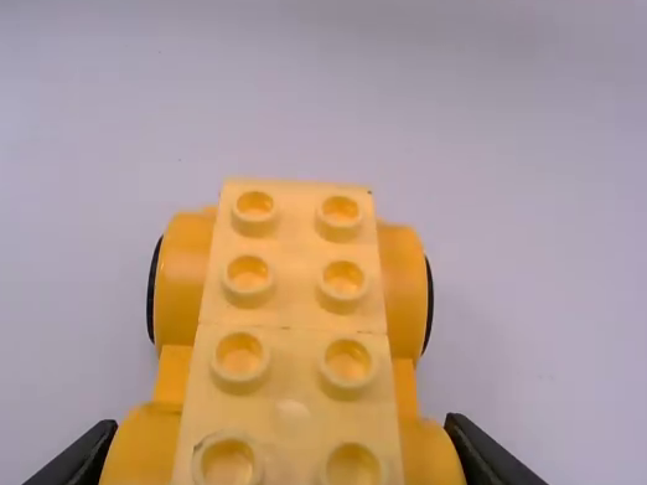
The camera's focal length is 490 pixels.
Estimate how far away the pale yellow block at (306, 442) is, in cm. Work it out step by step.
Real size ≈ 3.2 cm
Edge pixels: (179, 442), (398, 442)
Apparent size = 398 − 179 = 219 px
Depth = focal length × real size ÷ apparent size = 490 × 3.2 ÷ 219 = 7.2 cm
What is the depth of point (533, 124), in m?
0.198
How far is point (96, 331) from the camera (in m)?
0.122
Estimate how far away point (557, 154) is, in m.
0.187
